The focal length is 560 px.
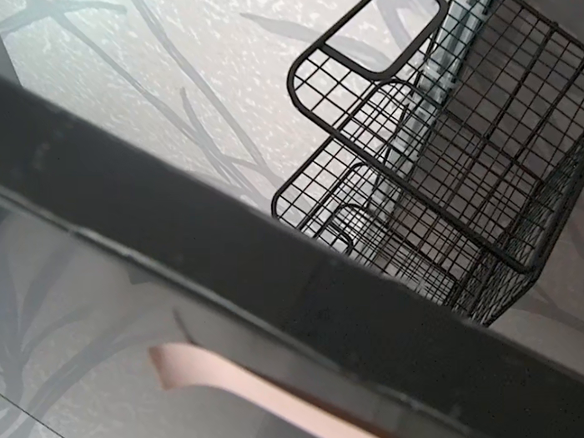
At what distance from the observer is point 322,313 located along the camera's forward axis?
79mm

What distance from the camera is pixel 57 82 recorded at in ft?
2.867

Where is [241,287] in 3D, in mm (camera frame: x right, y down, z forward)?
(-6, 9, 80)

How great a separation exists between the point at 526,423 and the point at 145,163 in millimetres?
64

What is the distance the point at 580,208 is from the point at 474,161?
0.132m

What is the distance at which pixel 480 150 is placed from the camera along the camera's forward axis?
46.1 cm

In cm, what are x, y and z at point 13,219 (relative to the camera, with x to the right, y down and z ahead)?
(-3.6, 0.0, 8.8)

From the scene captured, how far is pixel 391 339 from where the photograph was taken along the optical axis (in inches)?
3.08

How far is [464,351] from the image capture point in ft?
0.254

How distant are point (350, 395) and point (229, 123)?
2.166 feet

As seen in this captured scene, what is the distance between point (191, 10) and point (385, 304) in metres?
0.584

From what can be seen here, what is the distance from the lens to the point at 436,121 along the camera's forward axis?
1.516ft

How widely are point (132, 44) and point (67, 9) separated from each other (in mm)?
81

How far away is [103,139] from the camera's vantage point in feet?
0.290

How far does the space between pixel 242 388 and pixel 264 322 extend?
0.034m

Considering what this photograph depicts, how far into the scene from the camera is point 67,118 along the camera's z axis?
3.52 inches

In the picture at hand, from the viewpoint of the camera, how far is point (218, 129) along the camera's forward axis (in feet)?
2.451

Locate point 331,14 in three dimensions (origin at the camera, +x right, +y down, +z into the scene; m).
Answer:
(0.040, -0.172, 0.515)
